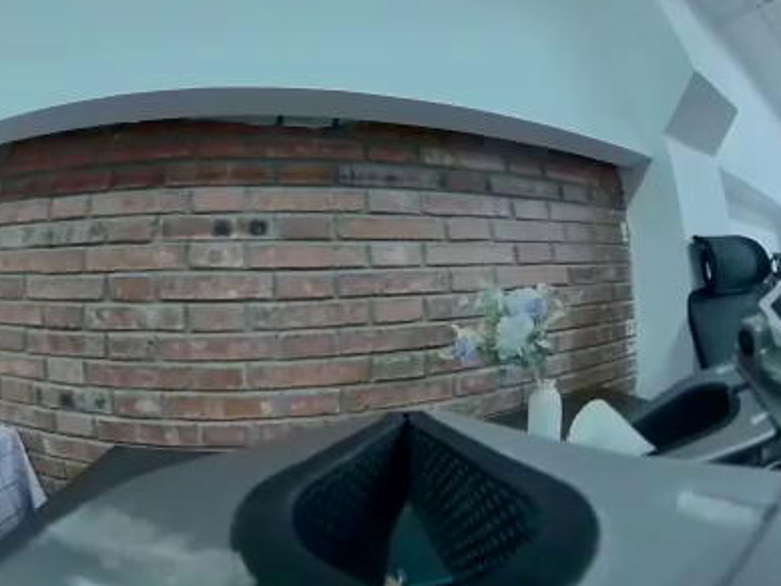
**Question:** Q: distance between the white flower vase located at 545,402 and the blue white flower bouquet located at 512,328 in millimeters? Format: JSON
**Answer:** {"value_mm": 178}

